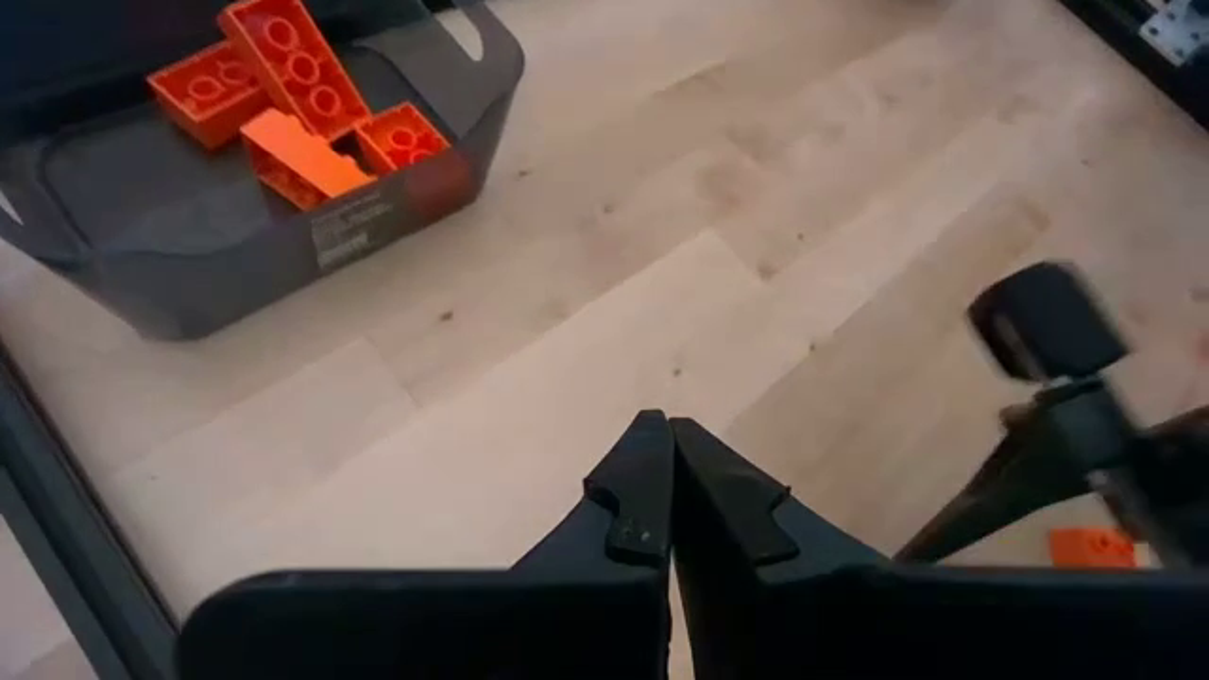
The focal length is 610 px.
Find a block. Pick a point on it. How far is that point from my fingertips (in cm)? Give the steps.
Where the fingertips would meet: at (666, 453), depth ≈ 11.0 cm
Block: at (271, 29), depth ≈ 27.7 cm
Ahead = object depth - fingertip depth = 27.7 - 11.0 = 16.7 cm
Right of the fingertips ≈ -16.5 cm
Down from the fingertips ≈ -16.4 cm
Straight-line distance = √(ahead² + right² + down²) = √(16.7² + (-16.5)² + (-16.4)²) = 28.6 cm
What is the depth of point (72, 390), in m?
0.244
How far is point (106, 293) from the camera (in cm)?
21.8
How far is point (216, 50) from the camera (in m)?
0.290
